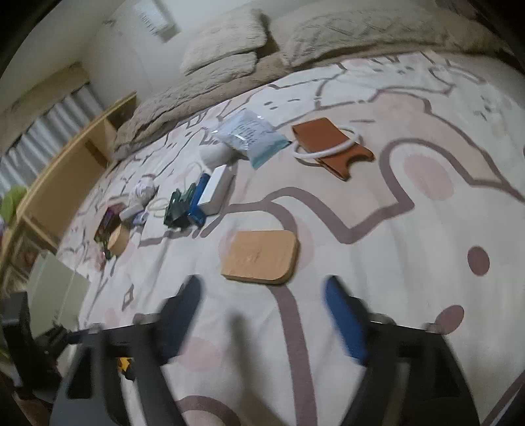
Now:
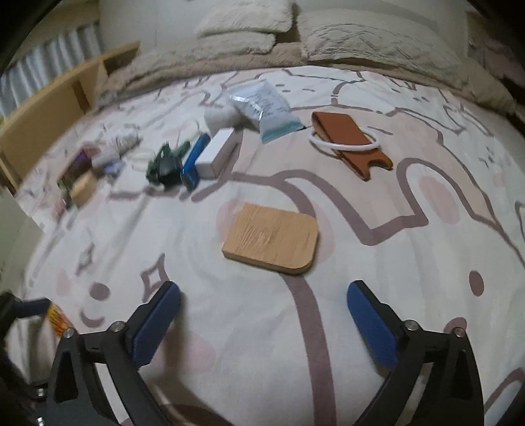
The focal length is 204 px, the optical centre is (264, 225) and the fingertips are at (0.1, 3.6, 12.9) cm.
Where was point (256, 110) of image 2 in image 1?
[242, 140]
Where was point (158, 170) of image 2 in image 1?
[172, 216]
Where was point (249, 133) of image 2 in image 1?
[243, 163]
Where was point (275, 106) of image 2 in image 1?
[258, 131]
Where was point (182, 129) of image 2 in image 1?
[187, 173]
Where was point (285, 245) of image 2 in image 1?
[267, 261]
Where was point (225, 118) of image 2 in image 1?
[219, 155]
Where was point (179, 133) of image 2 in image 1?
[185, 178]
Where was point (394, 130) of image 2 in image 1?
[377, 115]
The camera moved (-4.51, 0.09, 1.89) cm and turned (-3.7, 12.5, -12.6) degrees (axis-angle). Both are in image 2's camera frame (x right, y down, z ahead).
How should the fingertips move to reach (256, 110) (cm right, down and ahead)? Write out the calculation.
Match in image 1: (242, 140)
Lens distortion: noticeable, but triangulation still works here
Without the rotation = (242, 140) rotated by (3.7, -12.5, 12.6) degrees = (217, 112)
Shift in x = 217 - 256 = -39 px
Pixels from centre = 217 - 264 = -47 px
Depth = (focal length * move right - pixels from centre * move ahead) / shift = (204 * (-4.51) - (-47) * 1.89) / (-39) = (-920.04 - (-88.83)) / (-39) = -831.21 / (-39) = 21.3 cm
Right of the camera ≈ -0.9 cm
Down from the camera ≈ -13.7 cm
Offset = (right, down, depth) - fingertips = (-0.9, -13.7, 21.3) - (0.1, 3.6, 12.9) = (-1.0, -17.3, 8.4) cm
Between the fingers? no
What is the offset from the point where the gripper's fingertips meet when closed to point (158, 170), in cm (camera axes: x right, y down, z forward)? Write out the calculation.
Match in image 1: (172, 216)
Lens distortion: too large to triangulate
Estimated depth ≈ 17.5 cm
Right of the camera ≈ -10.3 cm
Down from the camera ≈ -5.4 cm
Offset = (right, down, depth) - fingertips = (-10.3, -5.4, 17.5) - (0.1, 3.6, 12.9) = (-10.4, -9.0, 4.6) cm
Between the fingers? no
